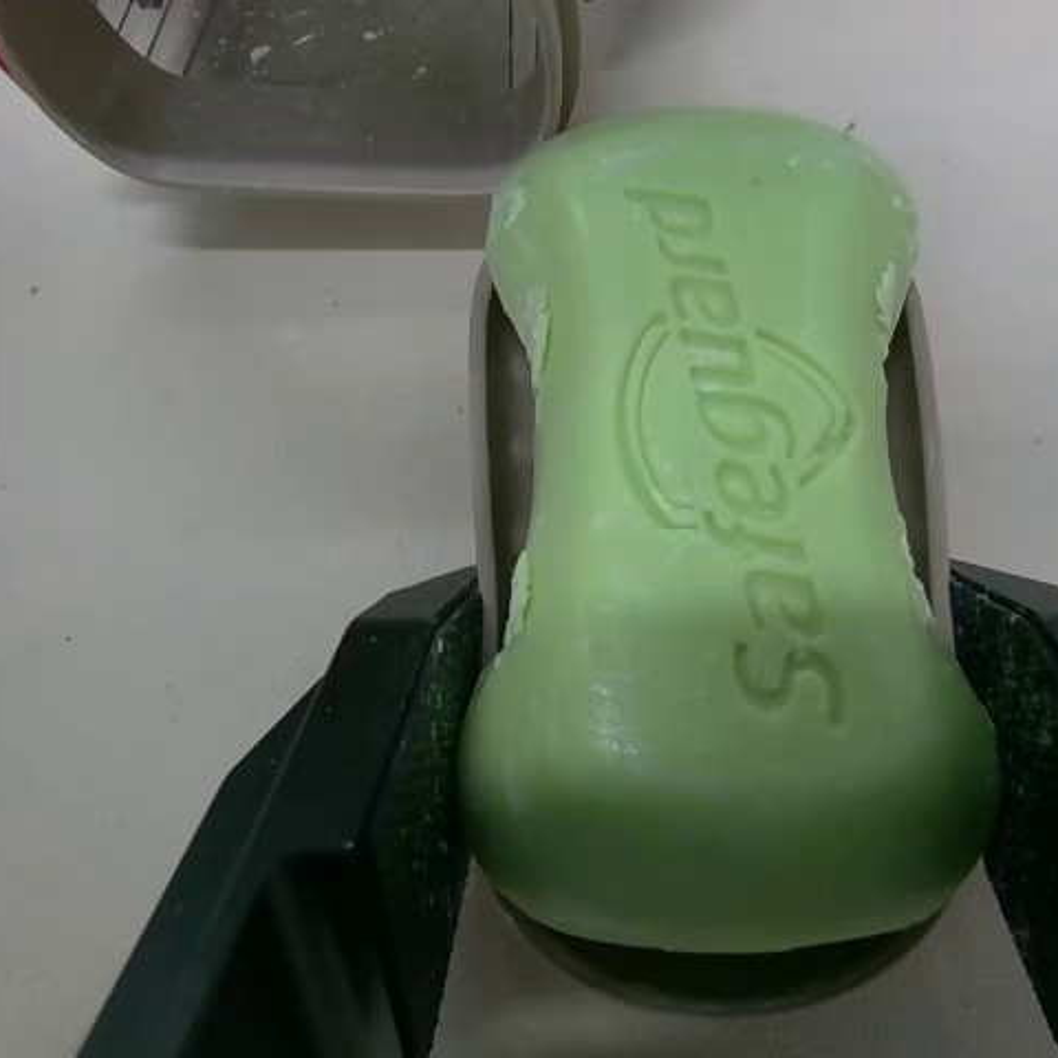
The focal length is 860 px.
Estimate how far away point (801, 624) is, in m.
0.073
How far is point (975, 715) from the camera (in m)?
0.075
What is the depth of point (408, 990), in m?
0.066
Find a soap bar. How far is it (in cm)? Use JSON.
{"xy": [713, 552], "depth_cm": 7.5}
